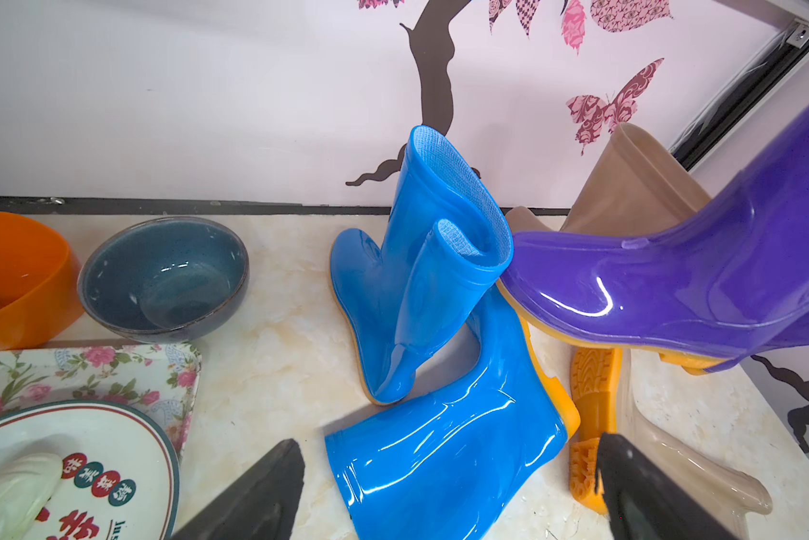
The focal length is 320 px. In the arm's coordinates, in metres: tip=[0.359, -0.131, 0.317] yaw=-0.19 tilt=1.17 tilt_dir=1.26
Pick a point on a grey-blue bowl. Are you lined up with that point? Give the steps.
Grey-blue bowl: pixel (162, 281)
Spot straight below the gripper: (361, 527)
Offset right in the image ≈ -0.260 m
Offset up in the image ≈ 0.209 m
Image right, in the arm's axes = (cos(yaw), sin(yaw)) = (cos(-0.19), sin(-0.19)) = (0.982, -0.189)
Image up, in the arm's axes = (-sin(yaw), cos(yaw)) = (0.189, 0.982)
Move = offset right × image right + offset up × image up = -0.260 × (0.982, -0.189) + 0.209 × (0.189, 0.982) = (-0.216, 0.254) m
Goal = tip + move = (0.359, -0.131) + (-0.216, 0.254) = (0.143, 0.123) m
Distance to move = √((-0.216)² + 0.254²) = 0.333 m
Lined up (within 0.02 m)? 0.333 ≥ 0.02, so no
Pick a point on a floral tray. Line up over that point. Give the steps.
Floral tray: pixel (146, 377)
Spot straight below the gripper: (361, 527)
Offset right in the image ≈ -0.236 m
Offset up in the image ≈ 0.114 m
Image right, in the arm's axes = (cos(yaw), sin(yaw)) = (cos(-0.19), sin(-0.19)) = (0.982, -0.189)
Image up, in the arm's axes = (-sin(yaw), cos(yaw)) = (0.189, 0.982)
Move = offset right × image right + offset up × image up = -0.236 × (0.982, -0.189) + 0.114 × (0.189, 0.982) = (-0.210, 0.157) m
Goal = tip + move = (0.359, -0.131) + (-0.210, 0.157) = (0.149, 0.026) m
Distance to move = √((-0.210)² + 0.157²) = 0.262 m
Lined up to begin with (within 0.02 m)? 0.262 ≥ 0.02, so no
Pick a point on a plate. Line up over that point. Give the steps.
Plate: pixel (105, 519)
Spot straight below the gripper: (361, 527)
Offset right in the image ≈ -0.209 m
Offset up in the image ≈ 0.003 m
Image right, in the arm's axes = (cos(yaw), sin(yaw)) = (cos(-0.19), sin(-0.19)) = (0.982, -0.189)
Image up, in the arm's axes = (-sin(yaw), cos(yaw)) = (0.189, 0.982)
Move = offset right × image right + offset up × image up = -0.209 × (0.982, -0.189) + 0.003 × (0.189, 0.982) = (-0.205, 0.042) m
Goal = tip + move = (0.359, -0.131) + (-0.205, 0.042) = (0.154, -0.089) m
Distance to move = √((-0.205)² + 0.042²) = 0.209 m
Lined up to begin with (within 0.02 m)? 0.209 ≥ 0.02, so no
